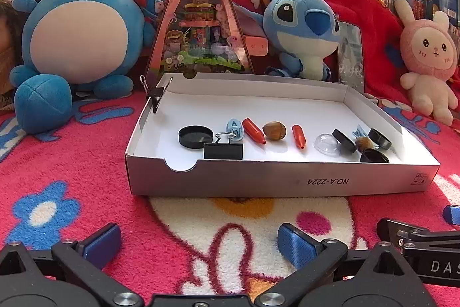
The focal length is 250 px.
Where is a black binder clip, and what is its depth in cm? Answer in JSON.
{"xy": [223, 150], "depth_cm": 20.9}
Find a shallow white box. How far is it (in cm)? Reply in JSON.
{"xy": [269, 181], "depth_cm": 17.2}
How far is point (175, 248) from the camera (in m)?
0.147
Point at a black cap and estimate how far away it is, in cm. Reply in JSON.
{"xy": [195, 136], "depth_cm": 24.9}
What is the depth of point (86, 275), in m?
0.069
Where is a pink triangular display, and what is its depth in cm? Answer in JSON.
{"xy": [202, 23], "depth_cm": 34.7}
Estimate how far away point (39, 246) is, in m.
0.137
